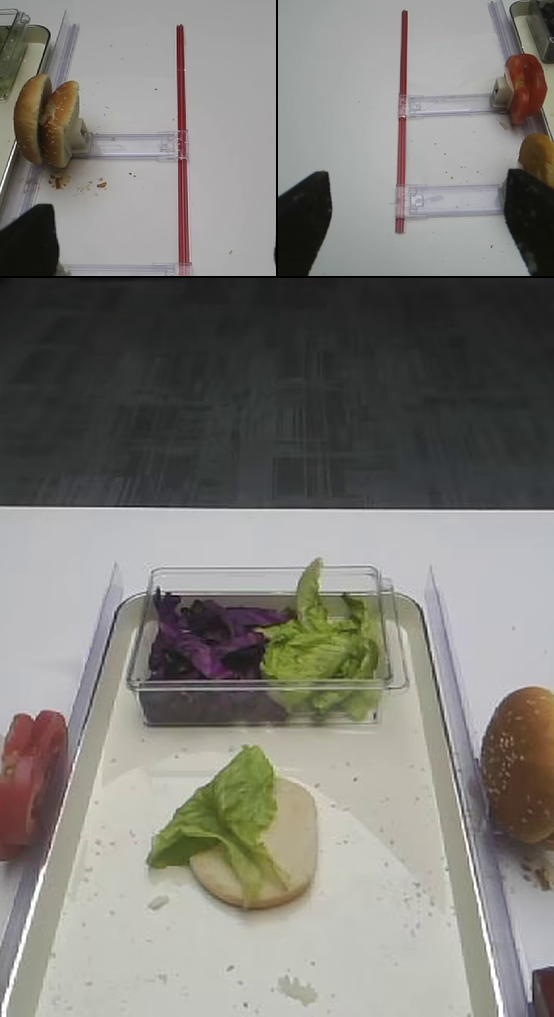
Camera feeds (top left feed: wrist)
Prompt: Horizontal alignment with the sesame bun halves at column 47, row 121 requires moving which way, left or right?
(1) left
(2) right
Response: 1

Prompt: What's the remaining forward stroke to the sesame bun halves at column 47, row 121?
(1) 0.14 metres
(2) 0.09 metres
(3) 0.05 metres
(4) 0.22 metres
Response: 4

